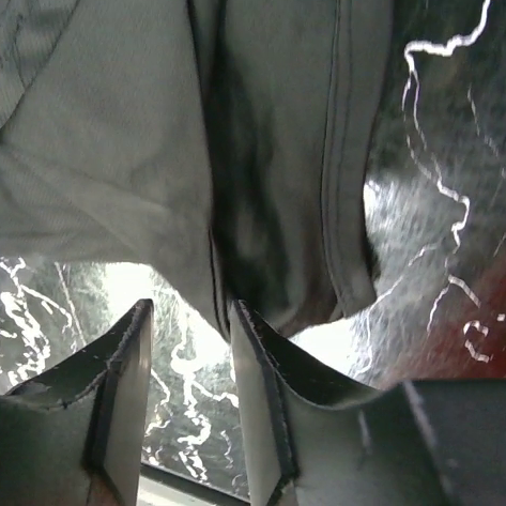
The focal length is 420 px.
- Would moving the gripper 0.083 m in its pointing direction leave it still before the cloth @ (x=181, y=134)?
- Nope
- How far laterally do the gripper fingers have to travel to be aligned with the cloth?
- 0.003 m to the left, more or less.
